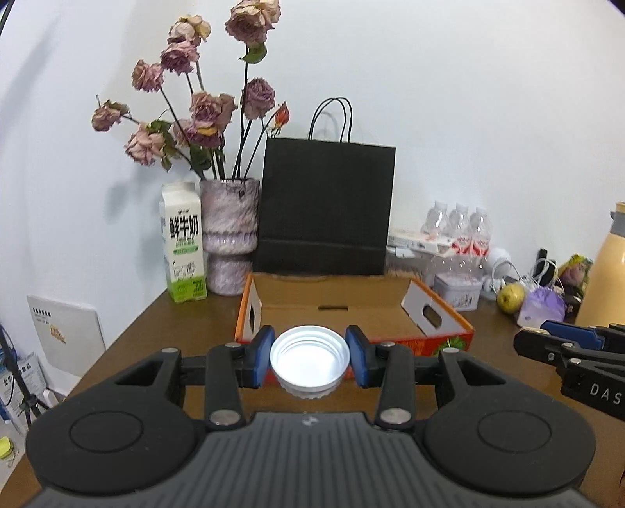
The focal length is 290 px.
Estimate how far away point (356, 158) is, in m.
0.532
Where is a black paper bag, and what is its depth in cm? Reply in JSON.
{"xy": [324, 208], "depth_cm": 56.0}
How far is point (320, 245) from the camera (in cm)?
57.8
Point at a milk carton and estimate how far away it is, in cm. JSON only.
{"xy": [181, 214], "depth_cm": 50.9}
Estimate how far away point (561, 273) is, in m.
0.658
